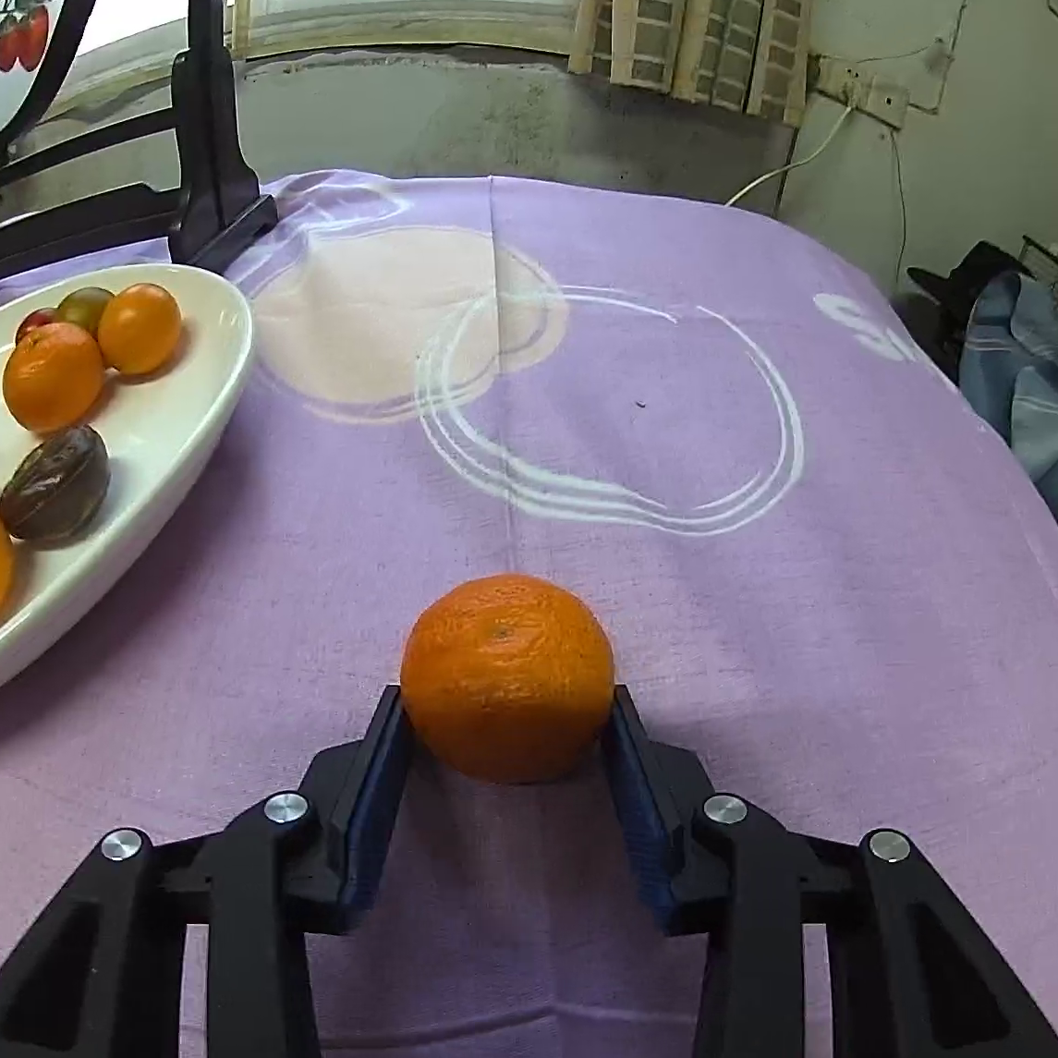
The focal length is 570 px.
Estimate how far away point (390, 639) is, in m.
0.14
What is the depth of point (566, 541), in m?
0.16
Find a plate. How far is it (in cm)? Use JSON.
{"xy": [182, 456], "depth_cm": 12.5}
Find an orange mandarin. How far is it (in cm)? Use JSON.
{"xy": [507, 674], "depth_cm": 10.0}
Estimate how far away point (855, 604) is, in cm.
14.8
